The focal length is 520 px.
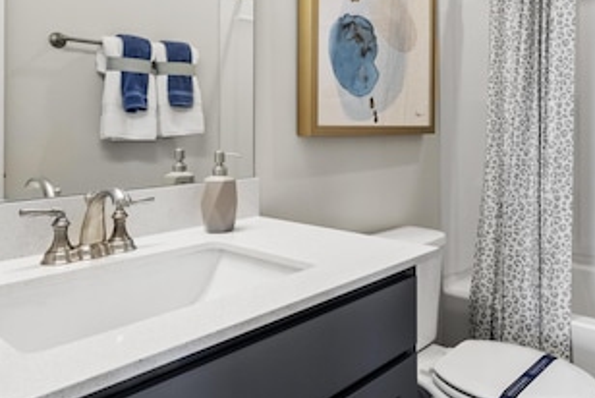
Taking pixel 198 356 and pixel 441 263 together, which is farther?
pixel 441 263

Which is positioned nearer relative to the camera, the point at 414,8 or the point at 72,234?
the point at 72,234

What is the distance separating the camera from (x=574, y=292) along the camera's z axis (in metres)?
2.20

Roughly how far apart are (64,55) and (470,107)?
1.57 metres

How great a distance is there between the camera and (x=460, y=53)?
6.72 ft

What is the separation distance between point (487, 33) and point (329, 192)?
1.07 m

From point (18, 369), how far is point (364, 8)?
1.37 m

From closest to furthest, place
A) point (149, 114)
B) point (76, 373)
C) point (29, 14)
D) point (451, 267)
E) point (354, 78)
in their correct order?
point (76, 373), point (29, 14), point (149, 114), point (354, 78), point (451, 267)

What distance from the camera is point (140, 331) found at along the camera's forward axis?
0.69m

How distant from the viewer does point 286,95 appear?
149 cm

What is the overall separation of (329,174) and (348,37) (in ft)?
1.41

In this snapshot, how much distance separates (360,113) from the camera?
164 cm

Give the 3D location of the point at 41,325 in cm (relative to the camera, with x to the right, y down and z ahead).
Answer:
(-40, 19, 95)

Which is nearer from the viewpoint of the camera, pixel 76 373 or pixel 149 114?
pixel 76 373

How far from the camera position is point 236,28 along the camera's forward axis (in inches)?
53.6

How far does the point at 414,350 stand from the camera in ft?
3.37

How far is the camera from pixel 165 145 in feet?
4.20

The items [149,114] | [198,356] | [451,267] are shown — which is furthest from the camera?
[451,267]

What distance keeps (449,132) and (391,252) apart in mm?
1197

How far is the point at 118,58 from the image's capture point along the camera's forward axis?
1177 millimetres

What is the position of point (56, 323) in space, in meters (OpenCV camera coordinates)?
(-0.38, 0.20, 0.97)

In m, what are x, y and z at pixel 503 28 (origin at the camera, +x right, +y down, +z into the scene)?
(0.74, -0.61, 1.72)

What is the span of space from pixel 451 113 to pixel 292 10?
2.92 feet
